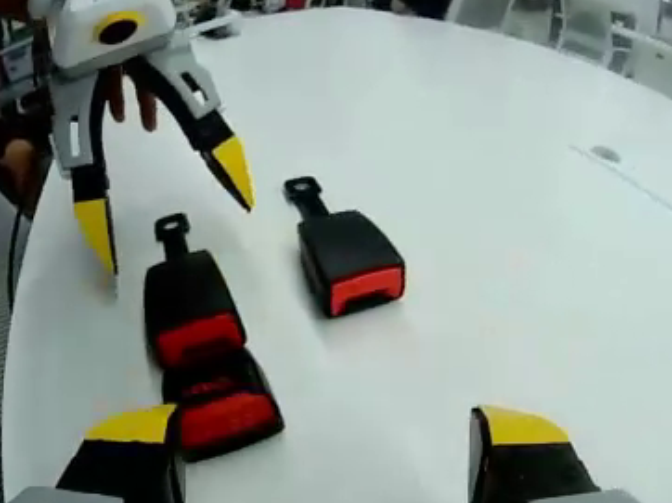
- Could you estimate how far the point at column 13, row 286 is from the camera? Use a full sentence.
- From the viewpoint of this photo, the point at column 13, row 286 is 25.2 cm away.
- Depth to the point at column 312, row 338, please. Use a full sentence.
- The distance from the camera to the point at column 312, row 338 is 21.5 cm.
- what depth is the point at column 197, row 262 at
Use a full sentence.
- The point at column 197, row 262 sits 22.6 cm from the camera.
- Quick check: how far is the point at column 312, row 338 from the point at column 505, row 286? Use a full sentence.
- In the real scene, the point at column 312, row 338 and the point at column 505, row 286 are separated by 12.8 cm, point to point.
- What is the distance between the point at column 13, row 286 and the point at column 368, row 323, measured point to point? Use a full sentence.
- The 3D distance between the point at column 13, row 286 and the point at column 368, row 323 comes to 29.4 cm.
- I wonder if the point at column 240, row 219 is further away from the camera than the point at column 368, row 323. Yes or no?
- yes
